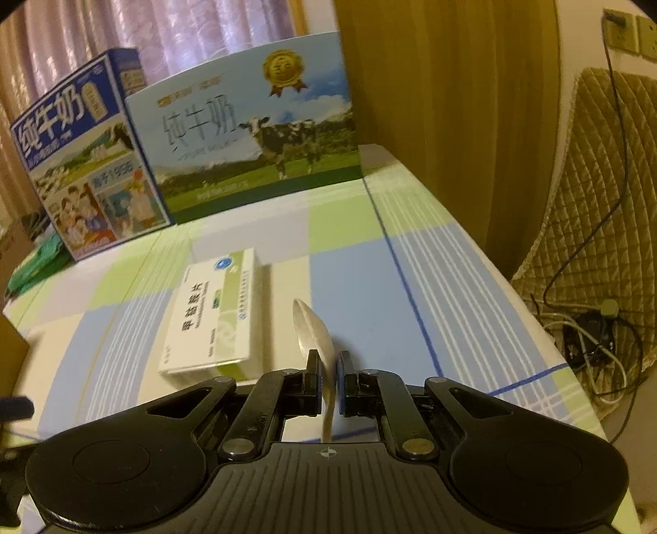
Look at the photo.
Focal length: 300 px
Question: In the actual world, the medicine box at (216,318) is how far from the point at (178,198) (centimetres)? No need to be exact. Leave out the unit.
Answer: 25

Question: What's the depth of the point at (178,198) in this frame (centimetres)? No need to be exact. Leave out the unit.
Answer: 38

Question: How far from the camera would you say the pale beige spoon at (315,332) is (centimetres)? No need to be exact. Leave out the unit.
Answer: 15

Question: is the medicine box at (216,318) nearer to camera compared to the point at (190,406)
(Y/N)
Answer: N.

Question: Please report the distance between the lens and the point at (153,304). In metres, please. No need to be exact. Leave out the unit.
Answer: 0.28

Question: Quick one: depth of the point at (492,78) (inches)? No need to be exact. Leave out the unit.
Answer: 17

